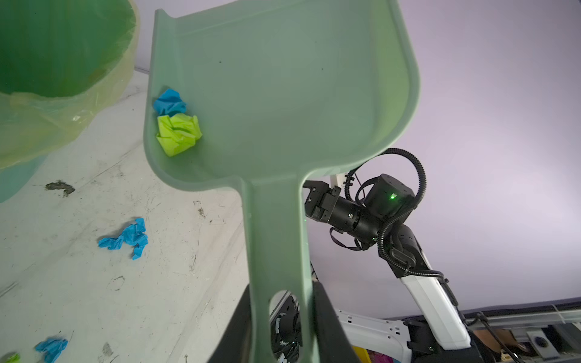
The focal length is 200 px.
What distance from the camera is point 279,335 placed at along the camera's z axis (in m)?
0.069

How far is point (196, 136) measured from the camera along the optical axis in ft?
0.435

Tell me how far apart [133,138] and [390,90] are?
0.525 metres

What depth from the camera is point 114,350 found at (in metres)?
0.308

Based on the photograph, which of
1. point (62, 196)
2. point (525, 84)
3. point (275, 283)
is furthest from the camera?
point (525, 84)

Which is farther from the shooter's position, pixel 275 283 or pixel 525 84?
pixel 525 84

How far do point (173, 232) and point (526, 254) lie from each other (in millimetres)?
947

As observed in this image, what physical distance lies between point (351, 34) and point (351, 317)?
1.809 ft

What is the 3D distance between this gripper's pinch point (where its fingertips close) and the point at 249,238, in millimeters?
35

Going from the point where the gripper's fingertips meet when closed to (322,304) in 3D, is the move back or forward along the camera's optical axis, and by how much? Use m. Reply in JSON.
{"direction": "back", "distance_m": 0.023}

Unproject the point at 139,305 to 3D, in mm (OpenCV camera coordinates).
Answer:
(-251, 205, 353)

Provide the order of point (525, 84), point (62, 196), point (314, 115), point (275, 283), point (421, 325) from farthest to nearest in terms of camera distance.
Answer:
point (525, 84) → point (421, 325) → point (62, 196) → point (314, 115) → point (275, 283)

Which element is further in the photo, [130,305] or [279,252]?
[130,305]

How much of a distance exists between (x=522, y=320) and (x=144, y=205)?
1.056m

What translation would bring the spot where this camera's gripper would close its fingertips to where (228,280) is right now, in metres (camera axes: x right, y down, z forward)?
(-0.144, 0.189, 0.421)

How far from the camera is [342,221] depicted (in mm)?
380

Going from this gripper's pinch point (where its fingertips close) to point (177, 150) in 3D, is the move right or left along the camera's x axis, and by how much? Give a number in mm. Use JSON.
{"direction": "left", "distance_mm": 65}

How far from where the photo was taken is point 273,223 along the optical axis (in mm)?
82

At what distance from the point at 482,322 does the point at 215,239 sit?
82.5 cm

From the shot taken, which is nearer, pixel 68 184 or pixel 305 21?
pixel 305 21

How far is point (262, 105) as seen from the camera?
136mm

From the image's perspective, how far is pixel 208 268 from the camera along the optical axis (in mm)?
483

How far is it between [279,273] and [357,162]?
0.170 ft

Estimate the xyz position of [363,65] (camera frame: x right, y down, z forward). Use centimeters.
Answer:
(4.7, -6.4, 12.3)

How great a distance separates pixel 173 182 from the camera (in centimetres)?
9.9

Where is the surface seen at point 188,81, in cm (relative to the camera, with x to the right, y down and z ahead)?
(-7.0, -6.6, 14.9)

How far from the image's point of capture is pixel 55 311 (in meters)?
0.277
